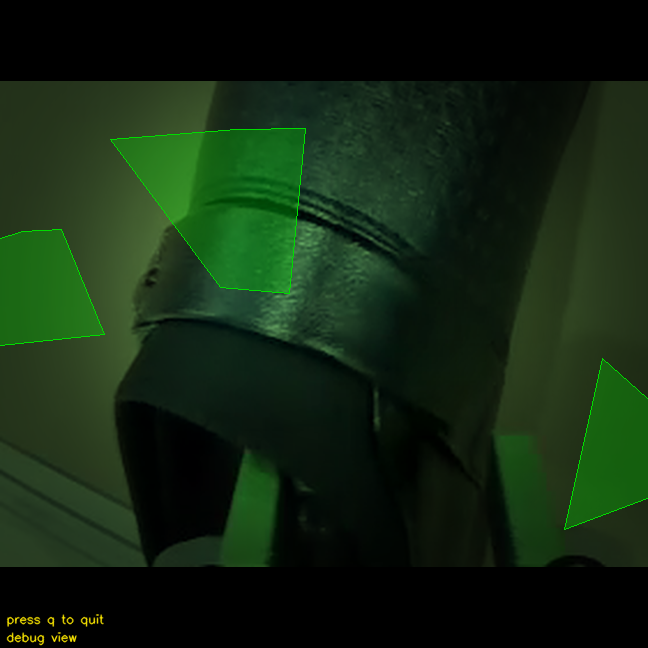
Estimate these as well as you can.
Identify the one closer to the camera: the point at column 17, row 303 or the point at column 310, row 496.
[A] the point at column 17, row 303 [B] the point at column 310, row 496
B
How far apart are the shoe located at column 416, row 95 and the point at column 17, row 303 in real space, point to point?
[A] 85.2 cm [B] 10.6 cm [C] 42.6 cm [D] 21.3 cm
D
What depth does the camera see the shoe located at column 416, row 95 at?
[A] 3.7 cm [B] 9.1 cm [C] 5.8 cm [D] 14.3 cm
D
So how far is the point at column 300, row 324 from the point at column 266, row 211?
2.2 cm
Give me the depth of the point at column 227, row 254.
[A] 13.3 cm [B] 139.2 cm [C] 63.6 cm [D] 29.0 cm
A
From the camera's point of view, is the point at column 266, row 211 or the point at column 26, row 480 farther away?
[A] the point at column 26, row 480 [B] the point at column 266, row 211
A
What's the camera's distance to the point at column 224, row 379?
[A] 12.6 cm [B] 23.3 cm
A
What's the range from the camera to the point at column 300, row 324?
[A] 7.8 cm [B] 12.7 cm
B
